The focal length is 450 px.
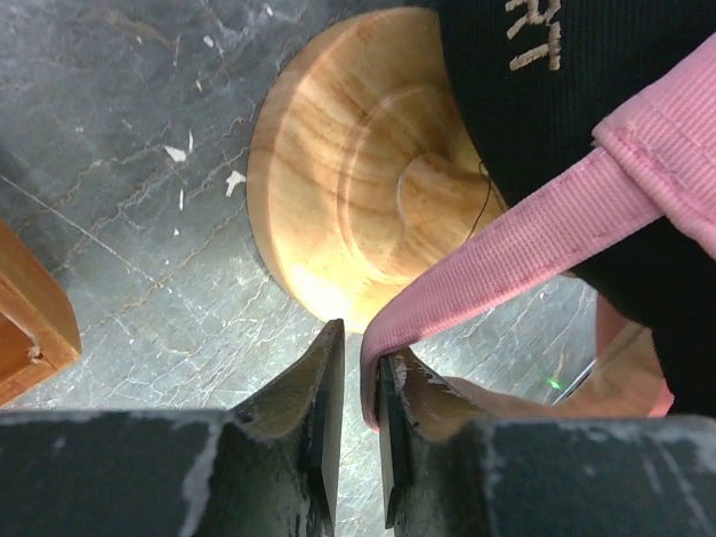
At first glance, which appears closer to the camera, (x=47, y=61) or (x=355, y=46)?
(x=47, y=61)

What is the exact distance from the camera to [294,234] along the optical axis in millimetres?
184

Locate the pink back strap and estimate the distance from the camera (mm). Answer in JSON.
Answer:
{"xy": [507, 242], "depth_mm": 99}

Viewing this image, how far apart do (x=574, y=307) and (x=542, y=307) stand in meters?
0.058

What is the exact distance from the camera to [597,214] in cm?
9.0

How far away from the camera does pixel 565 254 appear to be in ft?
0.304

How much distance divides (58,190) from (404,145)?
13.2cm

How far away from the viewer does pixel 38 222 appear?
15.0 cm

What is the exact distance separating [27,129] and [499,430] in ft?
0.546

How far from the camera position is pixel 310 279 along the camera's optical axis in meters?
0.195

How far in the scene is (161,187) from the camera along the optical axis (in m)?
0.169

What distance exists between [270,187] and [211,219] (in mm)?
31

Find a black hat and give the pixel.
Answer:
(587, 111)

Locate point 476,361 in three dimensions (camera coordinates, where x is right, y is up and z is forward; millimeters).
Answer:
(91, -71, 337)

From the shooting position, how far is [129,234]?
0.550 feet

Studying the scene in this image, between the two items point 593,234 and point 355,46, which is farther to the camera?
point 355,46

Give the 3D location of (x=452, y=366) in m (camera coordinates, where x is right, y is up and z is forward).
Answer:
(0.069, -0.071, 0.320)

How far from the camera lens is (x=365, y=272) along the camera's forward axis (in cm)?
20.9

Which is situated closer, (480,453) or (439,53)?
(480,453)
